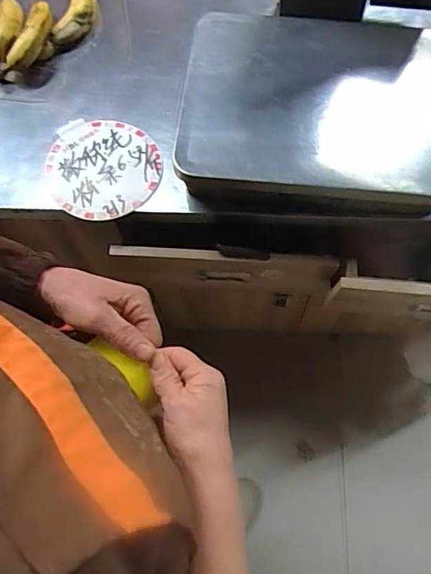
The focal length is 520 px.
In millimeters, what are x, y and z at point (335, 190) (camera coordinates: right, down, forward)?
(158, -127, 662)

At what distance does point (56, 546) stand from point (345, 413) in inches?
51.82

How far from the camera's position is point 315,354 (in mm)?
1508

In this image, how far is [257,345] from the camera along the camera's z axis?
151.0cm

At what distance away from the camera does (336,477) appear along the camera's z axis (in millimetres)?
1428

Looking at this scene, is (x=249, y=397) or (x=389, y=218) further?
(x=249, y=397)

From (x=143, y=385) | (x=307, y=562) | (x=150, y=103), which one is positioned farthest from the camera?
(x=307, y=562)

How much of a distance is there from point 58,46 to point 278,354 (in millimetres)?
988

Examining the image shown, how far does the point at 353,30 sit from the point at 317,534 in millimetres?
1215

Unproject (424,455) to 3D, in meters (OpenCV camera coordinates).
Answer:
(0.584, 0.470, 1.435)

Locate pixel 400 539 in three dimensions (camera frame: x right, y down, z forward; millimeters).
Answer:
(486, 662, 1368)

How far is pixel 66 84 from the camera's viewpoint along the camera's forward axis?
33.69 inches

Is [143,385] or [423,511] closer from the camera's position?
[143,385]

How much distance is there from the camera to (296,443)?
144.4cm

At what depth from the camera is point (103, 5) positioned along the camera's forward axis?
920 mm

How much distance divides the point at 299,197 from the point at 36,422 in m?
0.482

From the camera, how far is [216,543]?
388mm

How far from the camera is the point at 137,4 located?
2.987 ft

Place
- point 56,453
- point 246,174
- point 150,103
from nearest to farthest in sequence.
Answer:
point 56,453
point 246,174
point 150,103

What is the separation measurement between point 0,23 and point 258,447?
3.784ft

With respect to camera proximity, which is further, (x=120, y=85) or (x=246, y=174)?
(x=120, y=85)

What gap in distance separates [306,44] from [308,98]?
0.363 feet

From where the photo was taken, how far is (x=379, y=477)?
1.426 m
